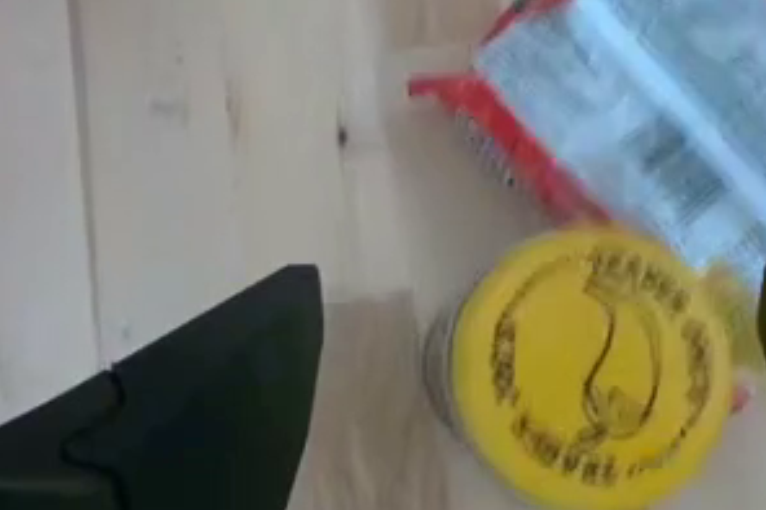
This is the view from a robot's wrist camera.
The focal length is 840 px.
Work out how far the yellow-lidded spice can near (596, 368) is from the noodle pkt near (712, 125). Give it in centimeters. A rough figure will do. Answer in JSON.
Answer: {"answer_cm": 11}
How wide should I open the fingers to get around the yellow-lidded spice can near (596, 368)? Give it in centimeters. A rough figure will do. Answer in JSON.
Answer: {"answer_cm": 5}
